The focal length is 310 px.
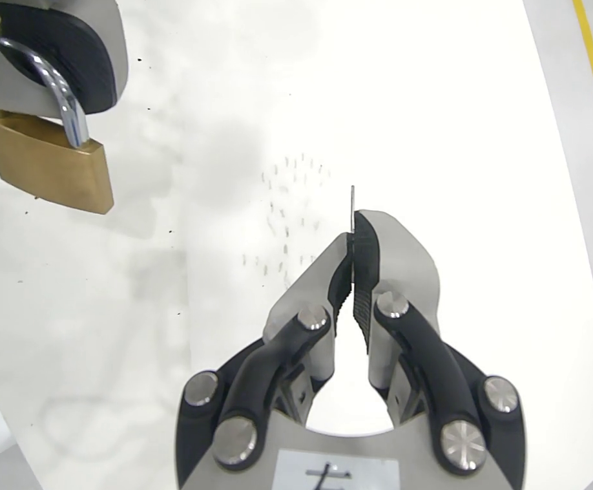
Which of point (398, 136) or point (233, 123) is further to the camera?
point (398, 136)

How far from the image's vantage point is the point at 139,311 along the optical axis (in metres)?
0.24

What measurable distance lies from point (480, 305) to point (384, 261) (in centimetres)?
26.9

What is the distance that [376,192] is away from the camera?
27.4 cm

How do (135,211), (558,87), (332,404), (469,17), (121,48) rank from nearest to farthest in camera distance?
(121,48)
(135,211)
(332,404)
(469,17)
(558,87)

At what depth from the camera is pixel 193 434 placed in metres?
0.07

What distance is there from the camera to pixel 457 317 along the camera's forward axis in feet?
0.96

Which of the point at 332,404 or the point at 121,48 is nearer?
the point at 121,48

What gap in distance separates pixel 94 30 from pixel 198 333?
0.20 meters

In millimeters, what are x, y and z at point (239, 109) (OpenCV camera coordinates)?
(-44, -109, 250)

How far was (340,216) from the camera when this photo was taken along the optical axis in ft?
0.88

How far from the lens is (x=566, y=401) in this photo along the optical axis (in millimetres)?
332

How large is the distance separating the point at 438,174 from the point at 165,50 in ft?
0.85

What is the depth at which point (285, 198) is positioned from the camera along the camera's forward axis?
0.844ft

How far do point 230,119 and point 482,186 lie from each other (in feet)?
0.84

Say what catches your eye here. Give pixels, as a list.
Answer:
- key [351,201]

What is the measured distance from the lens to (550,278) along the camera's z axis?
0.32 meters

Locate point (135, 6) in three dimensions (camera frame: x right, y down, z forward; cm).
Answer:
(-12.5, -18.3, 23.4)
